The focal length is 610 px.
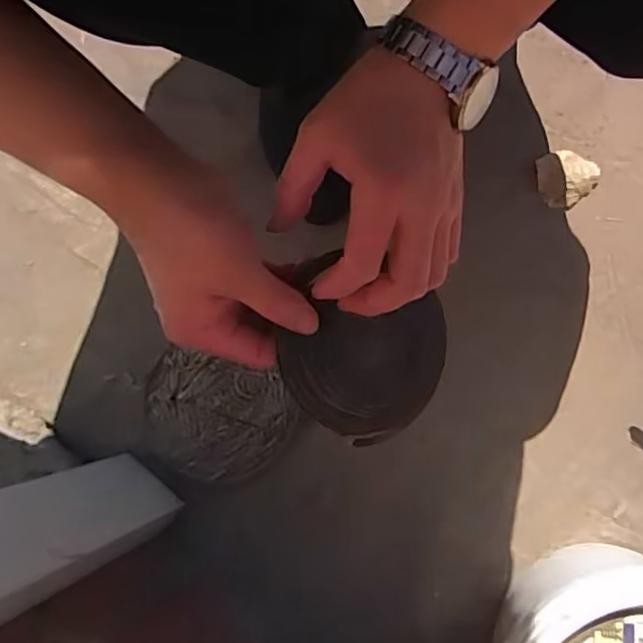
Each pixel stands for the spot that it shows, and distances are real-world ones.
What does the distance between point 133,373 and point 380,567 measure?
32.4cm

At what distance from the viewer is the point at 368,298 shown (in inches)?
13.74

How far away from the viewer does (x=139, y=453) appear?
676mm

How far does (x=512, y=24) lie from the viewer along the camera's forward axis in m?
0.298

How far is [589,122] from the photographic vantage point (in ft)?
2.083

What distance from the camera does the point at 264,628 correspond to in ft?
2.082

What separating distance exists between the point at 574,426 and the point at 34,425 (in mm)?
555

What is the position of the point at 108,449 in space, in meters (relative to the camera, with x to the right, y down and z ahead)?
(-0.200, 0.122, 0.682)

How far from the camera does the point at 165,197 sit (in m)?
0.332

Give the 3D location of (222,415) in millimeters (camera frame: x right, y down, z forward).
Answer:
(-91, 91, 672)

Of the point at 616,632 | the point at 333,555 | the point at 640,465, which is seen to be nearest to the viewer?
the point at 616,632

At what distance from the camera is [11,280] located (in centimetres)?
74.3

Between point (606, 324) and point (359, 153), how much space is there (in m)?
0.414

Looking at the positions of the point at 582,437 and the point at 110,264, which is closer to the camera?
the point at 582,437

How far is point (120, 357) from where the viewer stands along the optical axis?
0.700 meters

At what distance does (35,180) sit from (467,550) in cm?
62.0

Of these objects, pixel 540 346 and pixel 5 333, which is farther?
pixel 5 333

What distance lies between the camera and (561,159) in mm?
626

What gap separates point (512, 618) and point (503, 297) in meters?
0.310

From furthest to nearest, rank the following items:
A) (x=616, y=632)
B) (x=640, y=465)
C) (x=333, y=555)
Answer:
1. (x=333, y=555)
2. (x=640, y=465)
3. (x=616, y=632)

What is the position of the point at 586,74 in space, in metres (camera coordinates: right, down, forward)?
(0.309, -0.289, 0.639)

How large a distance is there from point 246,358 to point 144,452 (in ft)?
1.107

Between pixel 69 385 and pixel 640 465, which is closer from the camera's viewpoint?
pixel 640 465
